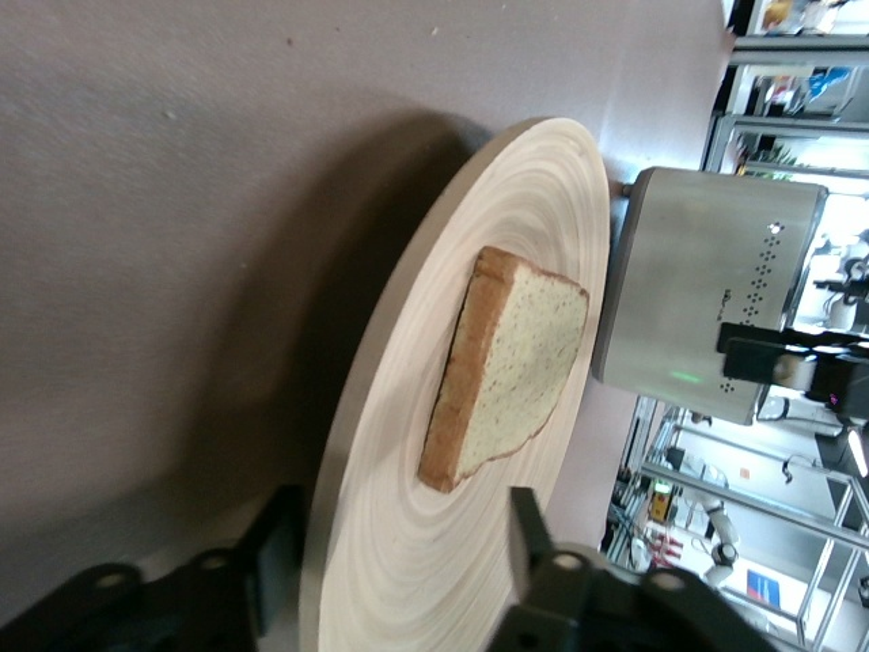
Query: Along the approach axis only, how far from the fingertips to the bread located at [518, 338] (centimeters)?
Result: 7.7 centimeters
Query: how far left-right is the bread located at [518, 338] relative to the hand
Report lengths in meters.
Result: right by 0.046 meters
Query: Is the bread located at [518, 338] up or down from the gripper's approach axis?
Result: up
